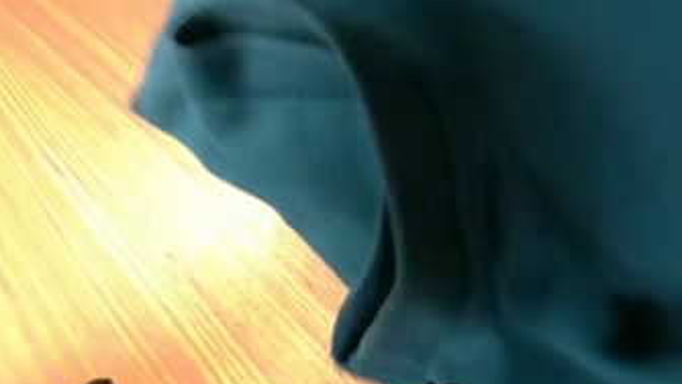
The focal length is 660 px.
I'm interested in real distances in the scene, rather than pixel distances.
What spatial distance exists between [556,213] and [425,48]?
0.051m

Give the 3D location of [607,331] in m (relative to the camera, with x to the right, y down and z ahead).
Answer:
(0.059, 0.031, 0.153)

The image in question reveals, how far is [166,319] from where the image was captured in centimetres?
27.5

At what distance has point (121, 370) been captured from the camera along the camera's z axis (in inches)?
11.92

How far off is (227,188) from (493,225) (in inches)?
4.27

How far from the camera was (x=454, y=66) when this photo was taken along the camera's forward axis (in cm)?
16.7

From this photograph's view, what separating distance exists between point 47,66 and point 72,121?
32 millimetres

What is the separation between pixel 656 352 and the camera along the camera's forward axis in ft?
0.492

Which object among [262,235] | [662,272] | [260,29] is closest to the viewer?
[662,272]

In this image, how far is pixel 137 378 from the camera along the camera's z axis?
295mm

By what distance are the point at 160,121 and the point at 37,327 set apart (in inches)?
7.03

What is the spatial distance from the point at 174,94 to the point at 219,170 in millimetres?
31

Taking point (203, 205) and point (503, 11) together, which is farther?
point (203, 205)

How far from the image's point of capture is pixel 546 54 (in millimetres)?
157

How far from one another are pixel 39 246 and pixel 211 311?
13.3 centimetres

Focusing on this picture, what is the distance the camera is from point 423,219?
16.2 cm

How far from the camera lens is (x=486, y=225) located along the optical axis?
166 mm

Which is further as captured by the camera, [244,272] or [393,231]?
[244,272]

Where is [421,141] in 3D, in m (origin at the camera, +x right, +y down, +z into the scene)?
(0.019, -0.012, 0.164)

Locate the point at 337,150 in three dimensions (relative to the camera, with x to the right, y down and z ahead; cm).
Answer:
(-0.1, -1.1, 18.1)

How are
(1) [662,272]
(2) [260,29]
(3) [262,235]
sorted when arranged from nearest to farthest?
(1) [662,272]
(2) [260,29]
(3) [262,235]

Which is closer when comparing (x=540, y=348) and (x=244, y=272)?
(x=540, y=348)

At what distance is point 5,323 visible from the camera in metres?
0.374
